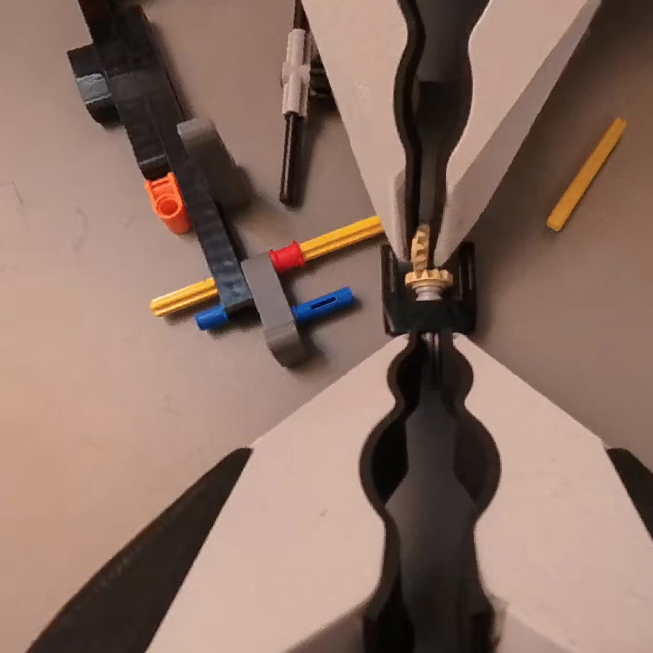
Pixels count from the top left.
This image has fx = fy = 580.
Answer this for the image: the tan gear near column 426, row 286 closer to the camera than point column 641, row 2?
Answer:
Yes.
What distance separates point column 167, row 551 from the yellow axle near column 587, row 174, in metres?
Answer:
Somewhere around 0.142 m.
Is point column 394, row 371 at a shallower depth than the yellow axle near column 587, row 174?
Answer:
Yes.
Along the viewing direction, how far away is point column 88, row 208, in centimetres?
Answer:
Its depth is about 18.3 cm.
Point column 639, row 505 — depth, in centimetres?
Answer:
7.4 cm.
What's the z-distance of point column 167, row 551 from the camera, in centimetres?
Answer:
That's 7.9 cm.
